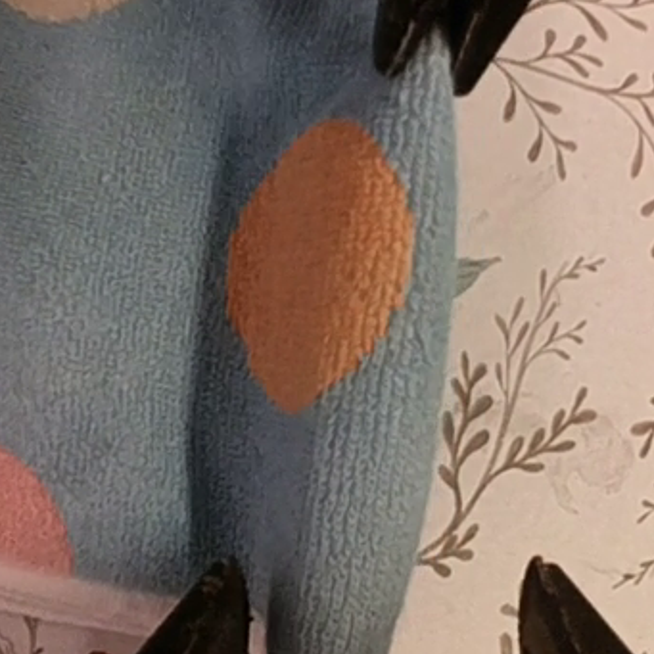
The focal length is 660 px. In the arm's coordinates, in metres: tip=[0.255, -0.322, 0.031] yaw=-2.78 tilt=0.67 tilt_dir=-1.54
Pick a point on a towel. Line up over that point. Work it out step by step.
Towel: pixel (114, 210)
Where the gripper would land: (385, 593)
Gap right in the picture ≈ -0.046 m
Gap up in the picture ≈ 0.065 m
Picture right, in the arm's axes = (cos(yaw), sin(yaw)) = (cos(-2.78), sin(-2.78)) = (-0.935, -0.354)
Picture up, in the arm's axes = (-sin(yaw), cos(yaw)) = (0.354, -0.935)
Move = gap right × picture right + gap up × picture up = -0.046 × (-0.935, -0.354) + 0.065 × (0.354, -0.935) = (0.066, -0.044) m
New position = tip + move = (0.255, -0.322) + (0.066, -0.044) = (0.321, -0.366) m
Length of the move = √(0.066² + (-0.044)²) = 0.079 m
Lined up before moving (within 0.02 m)? 0.079 ≥ 0.02, so no
